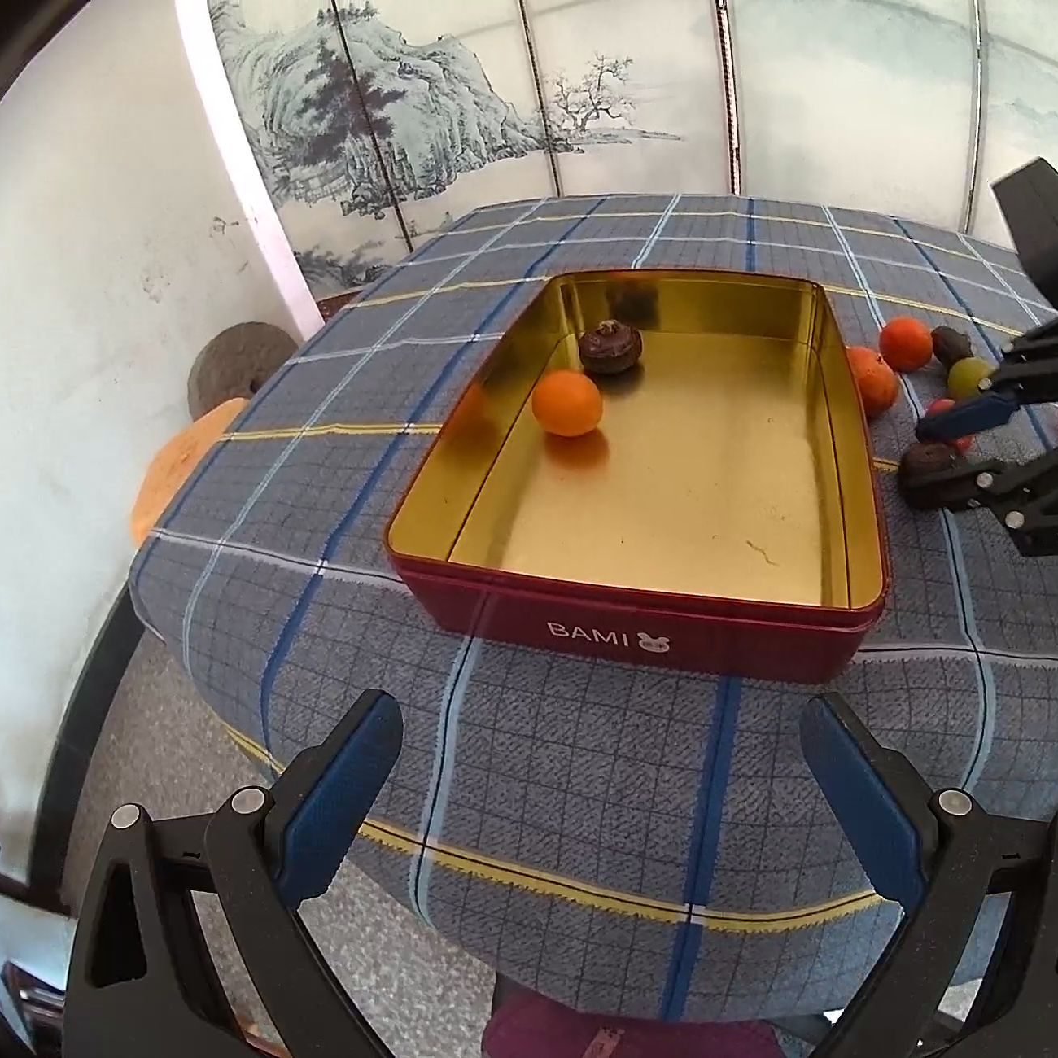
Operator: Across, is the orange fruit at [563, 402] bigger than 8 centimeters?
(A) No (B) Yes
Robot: (A)
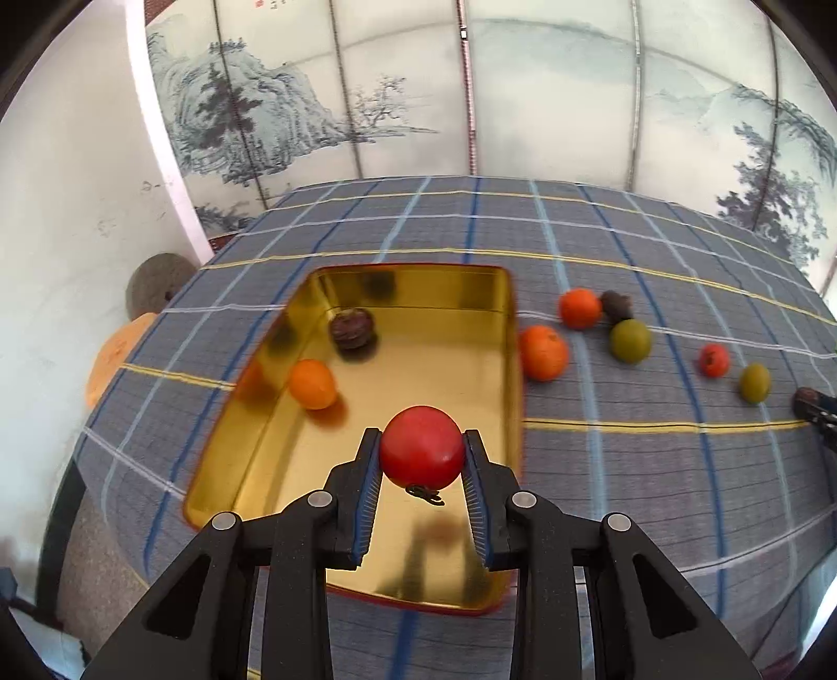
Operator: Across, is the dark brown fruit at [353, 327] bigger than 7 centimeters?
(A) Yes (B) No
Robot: (B)
